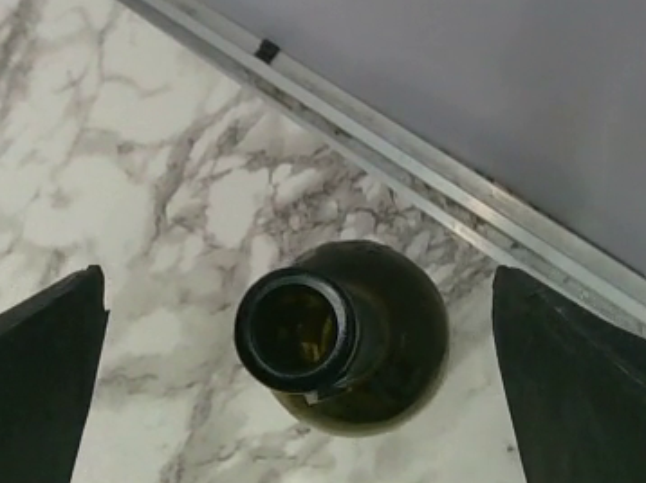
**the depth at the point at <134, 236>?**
49.2 centimeters.

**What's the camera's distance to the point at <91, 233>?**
It's 49.9 centimeters away.

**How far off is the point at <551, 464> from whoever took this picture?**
Maybe 11.7 centimeters.

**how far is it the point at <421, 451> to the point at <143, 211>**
That's roughly 24.4 centimeters.

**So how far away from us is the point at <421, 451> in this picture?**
That's 43.6 centimeters.

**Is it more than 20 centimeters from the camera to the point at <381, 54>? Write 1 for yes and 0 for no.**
1

